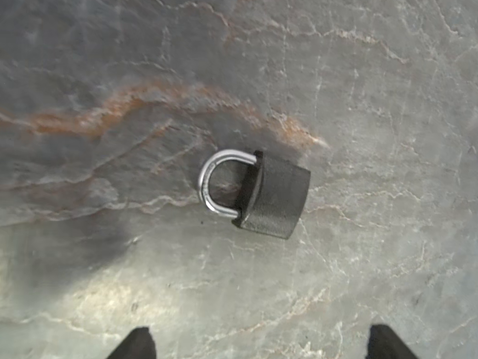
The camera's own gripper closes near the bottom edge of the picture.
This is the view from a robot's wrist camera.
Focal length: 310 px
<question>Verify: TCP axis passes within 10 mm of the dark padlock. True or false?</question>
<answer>False.</answer>
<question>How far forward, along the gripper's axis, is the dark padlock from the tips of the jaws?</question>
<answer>50 mm.</answer>
